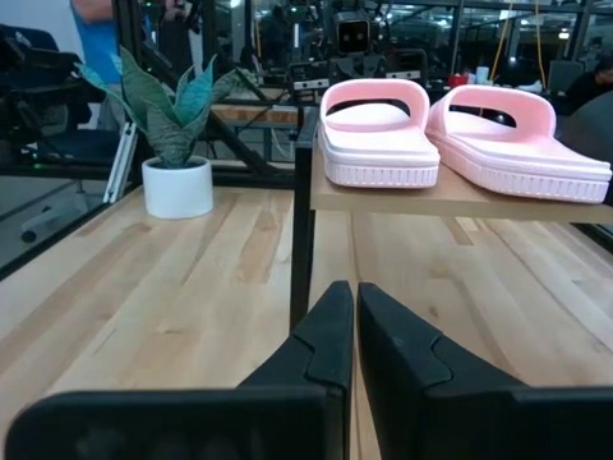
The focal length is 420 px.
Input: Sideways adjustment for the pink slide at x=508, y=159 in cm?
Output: Right: 10.6 cm.
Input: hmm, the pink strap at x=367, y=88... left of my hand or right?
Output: Right.
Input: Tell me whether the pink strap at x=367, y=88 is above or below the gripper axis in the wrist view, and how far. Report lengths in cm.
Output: Up: 4.2 cm.
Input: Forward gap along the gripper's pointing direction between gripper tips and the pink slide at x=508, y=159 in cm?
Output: Approx. 16.4 cm.
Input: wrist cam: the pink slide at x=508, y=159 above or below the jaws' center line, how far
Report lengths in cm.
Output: Up: 0.5 cm.
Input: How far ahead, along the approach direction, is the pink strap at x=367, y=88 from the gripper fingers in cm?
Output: Approx. 29.2 cm.
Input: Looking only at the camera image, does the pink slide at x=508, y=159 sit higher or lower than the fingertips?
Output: Higher.
